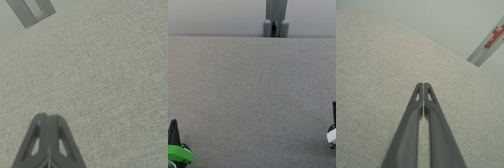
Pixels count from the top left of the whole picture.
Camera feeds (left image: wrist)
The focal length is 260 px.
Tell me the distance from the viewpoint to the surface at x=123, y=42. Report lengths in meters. 0.253 meters
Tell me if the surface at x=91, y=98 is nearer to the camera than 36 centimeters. yes
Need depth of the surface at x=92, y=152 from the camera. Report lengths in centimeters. 18.3 centimeters
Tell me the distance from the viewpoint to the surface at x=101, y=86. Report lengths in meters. 0.223 meters
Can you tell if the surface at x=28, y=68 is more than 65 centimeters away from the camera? no
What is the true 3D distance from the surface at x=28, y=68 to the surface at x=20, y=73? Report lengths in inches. 0.4 inches
